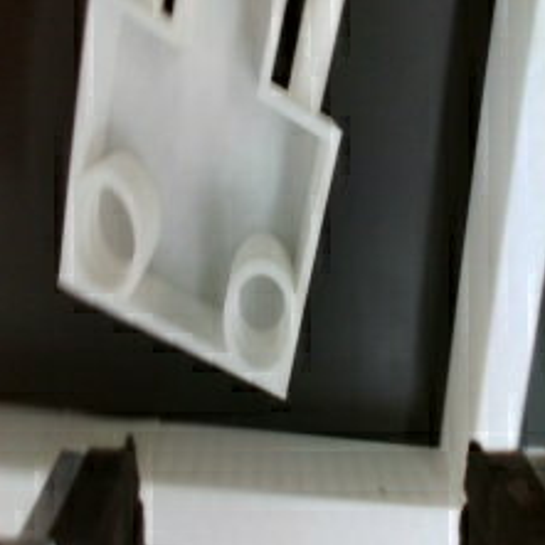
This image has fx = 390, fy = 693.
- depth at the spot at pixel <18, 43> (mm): 176
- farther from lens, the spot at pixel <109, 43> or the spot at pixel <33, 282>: spot at pixel <33, 282>
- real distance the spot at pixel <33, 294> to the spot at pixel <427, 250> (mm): 198
